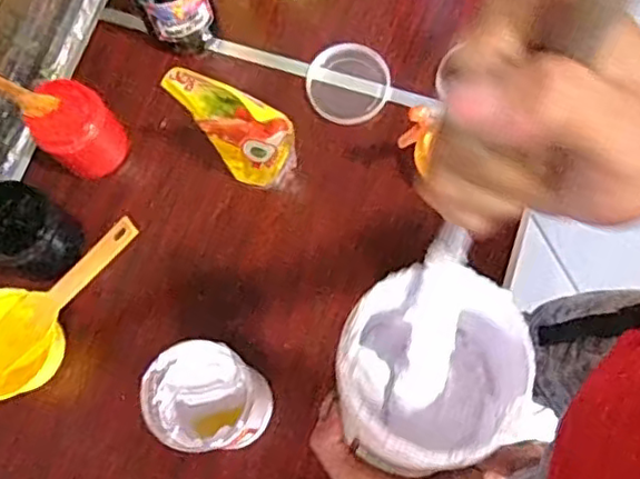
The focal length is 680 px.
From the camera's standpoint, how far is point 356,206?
2.655ft

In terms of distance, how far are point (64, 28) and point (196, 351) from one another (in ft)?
3.827

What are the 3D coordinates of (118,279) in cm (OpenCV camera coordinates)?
(-23.8, 4.9, 82.7)

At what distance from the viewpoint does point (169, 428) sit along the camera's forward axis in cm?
64.2

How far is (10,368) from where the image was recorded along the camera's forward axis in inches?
28.84

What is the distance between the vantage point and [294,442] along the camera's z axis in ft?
2.429

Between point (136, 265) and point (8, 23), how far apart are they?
112.9 centimetres

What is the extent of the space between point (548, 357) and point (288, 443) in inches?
12.66

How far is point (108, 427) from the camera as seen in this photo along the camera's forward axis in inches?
30.30

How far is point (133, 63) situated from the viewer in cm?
88.1

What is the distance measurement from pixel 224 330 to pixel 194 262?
0.093 metres

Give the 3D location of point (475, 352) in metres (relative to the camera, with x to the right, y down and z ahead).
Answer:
(0.095, 0.069, 0.407)

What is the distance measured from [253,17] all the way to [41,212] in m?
0.359

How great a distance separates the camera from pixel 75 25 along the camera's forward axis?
1.617m

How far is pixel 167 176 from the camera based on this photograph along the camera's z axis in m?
0.849

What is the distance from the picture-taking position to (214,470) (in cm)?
73.7

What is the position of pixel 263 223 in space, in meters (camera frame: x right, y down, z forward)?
(-0.065, -0.017, 0.816)
